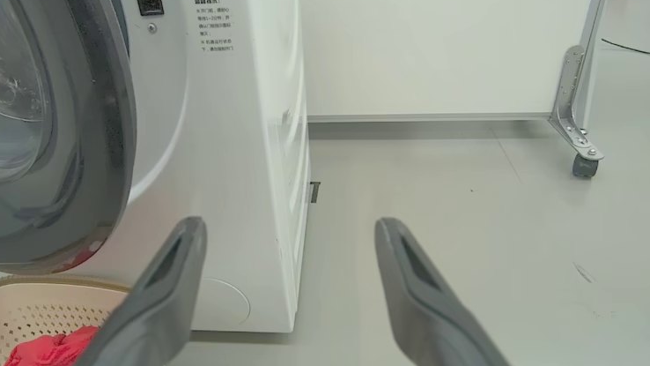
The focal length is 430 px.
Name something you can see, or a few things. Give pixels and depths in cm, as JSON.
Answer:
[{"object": "washer", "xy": [247, 138], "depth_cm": 43.2}]

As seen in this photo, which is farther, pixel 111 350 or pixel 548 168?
pixel 548 168

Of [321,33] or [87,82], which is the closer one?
[87,82]

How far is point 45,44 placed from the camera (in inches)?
11.41

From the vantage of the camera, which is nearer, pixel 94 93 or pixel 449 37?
pixel 94 93

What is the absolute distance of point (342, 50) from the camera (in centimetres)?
103.3

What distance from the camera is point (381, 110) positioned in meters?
1.10

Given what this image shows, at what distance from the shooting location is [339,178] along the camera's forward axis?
3.337ft

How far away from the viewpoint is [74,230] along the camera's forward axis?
14.68 inches

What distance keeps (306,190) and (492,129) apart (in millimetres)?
584

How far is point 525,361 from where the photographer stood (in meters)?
0.58

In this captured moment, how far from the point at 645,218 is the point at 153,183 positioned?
2.809 ft

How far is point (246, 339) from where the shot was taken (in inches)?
24.33

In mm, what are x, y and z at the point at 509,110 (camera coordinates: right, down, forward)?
(431, -167, 1087)

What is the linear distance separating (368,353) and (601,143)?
83.3 centimetres

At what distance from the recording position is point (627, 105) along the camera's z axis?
1.26 m

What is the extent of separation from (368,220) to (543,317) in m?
0.34

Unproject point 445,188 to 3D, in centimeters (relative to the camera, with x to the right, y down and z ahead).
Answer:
(25.3, 1.3, 95.4)
